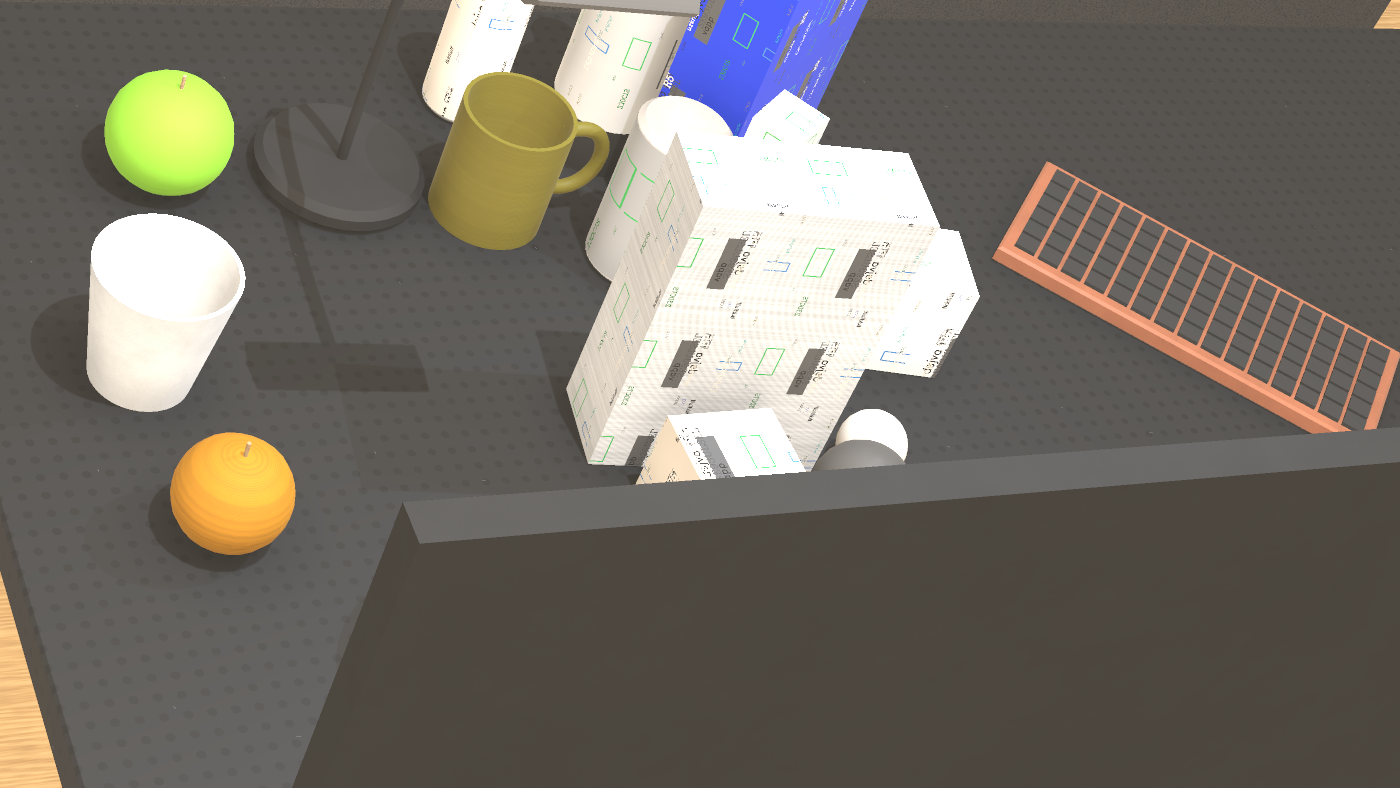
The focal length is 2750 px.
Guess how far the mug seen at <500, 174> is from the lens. Around 5.8 ft
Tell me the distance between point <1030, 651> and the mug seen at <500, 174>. Around 2.2 ft
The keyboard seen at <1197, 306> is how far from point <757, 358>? Around 1.6 ft
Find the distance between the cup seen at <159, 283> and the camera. Around 5.3 ft
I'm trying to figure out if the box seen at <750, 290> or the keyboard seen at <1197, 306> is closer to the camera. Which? The box
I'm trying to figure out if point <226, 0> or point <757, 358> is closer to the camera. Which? Point <757, 358>
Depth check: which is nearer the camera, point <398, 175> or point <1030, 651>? Point <1030, 651>
